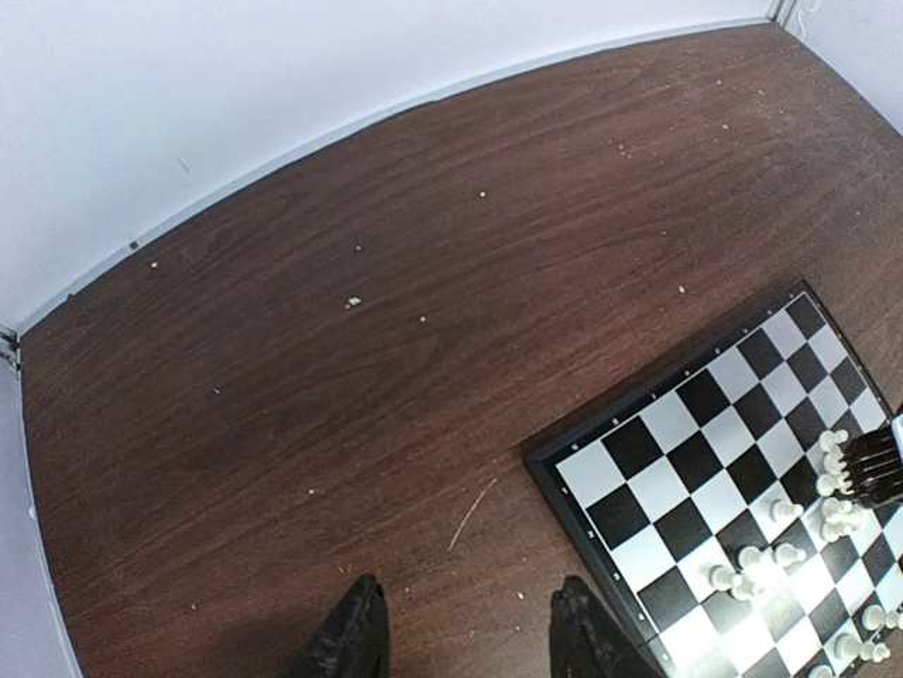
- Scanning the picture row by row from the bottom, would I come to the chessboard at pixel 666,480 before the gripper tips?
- No.
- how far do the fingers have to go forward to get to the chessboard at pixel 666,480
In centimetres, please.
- Looks like 15.6 cm.
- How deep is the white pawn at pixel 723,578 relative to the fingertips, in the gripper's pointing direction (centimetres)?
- About 10.5 cm.
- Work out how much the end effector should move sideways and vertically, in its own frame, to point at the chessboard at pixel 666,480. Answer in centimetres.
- The gripper should go 12.5 cm to the right and 10.1 cm down.
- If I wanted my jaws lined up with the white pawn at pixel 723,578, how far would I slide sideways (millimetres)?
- Looks like 161 mm to the right.
